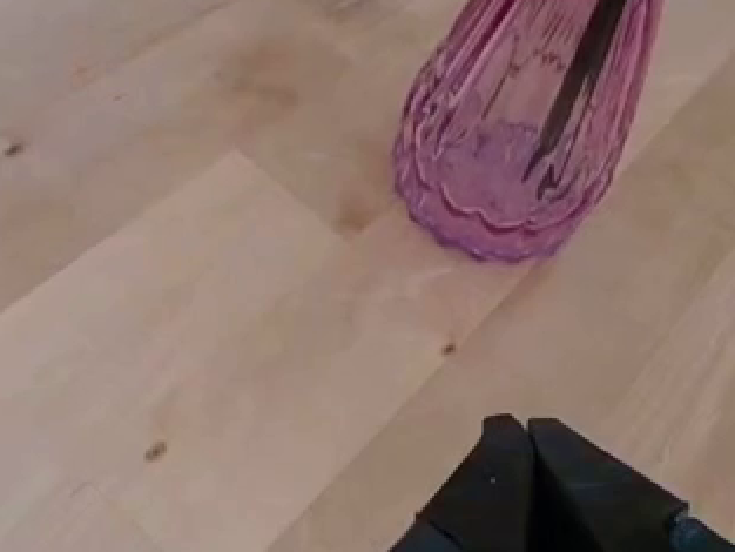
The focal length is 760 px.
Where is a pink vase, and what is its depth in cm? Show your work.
Location: (524, 95)
Edges: (450, 33), (636, 98)
Apparent size = sqrt((636 - 450)^2 + (98 - 33)^2) = 197 px
Physical size: about 5.4 cm
Depth = focal length * physical size / apparent size = 760 * 5.4 / 197 = 20.8 cm
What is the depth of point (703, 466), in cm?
22.5
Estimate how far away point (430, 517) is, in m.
0.074
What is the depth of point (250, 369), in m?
0.205
